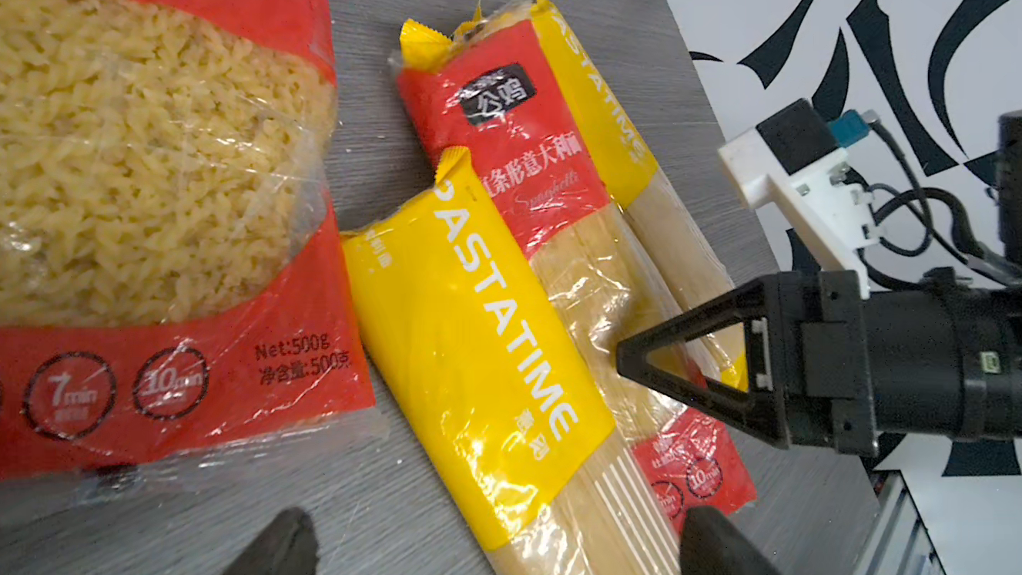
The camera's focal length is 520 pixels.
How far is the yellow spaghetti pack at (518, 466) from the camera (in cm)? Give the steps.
Physical size ≈ 8.6 cm
Edge pixels: (456, 501), (612, 415)
Apparent size = √((612 - 456)² + (501 - 415)²) = 178 px
Depth = focal length × physical size / apparent size = 520 × 8.6 / 178 = 25.1 cm
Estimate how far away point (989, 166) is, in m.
0.466
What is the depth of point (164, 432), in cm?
15.7
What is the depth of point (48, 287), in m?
0.142
